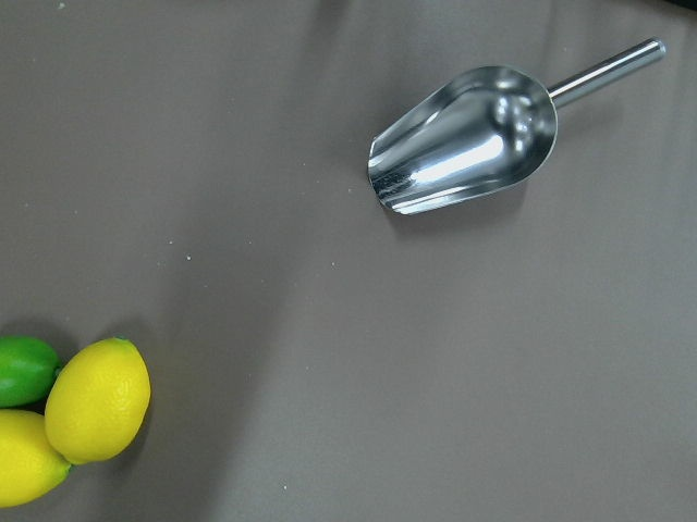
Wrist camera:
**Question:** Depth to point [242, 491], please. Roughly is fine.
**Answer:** 392 millimeters

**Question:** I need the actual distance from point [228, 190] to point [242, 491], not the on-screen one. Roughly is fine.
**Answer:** 239 millimeters

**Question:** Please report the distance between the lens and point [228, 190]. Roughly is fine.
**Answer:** 416 millimeters

